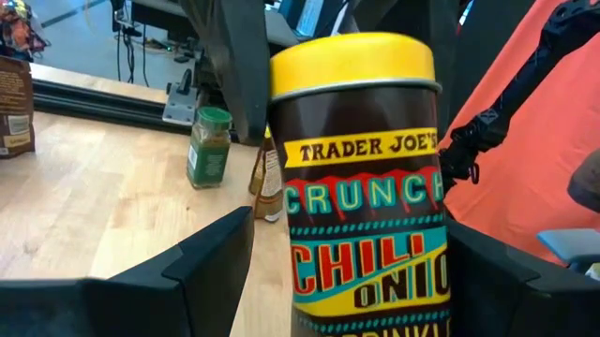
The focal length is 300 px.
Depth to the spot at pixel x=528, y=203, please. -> Roughly 1825 millimeters.
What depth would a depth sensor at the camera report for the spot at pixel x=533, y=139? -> Approximately 1833 millimeters.
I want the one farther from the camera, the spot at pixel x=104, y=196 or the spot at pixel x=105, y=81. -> I'd go with the spot at pixel x=105, y=81.
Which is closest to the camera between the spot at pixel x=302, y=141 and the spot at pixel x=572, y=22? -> Closer: the spot at pixel x=302, y=141
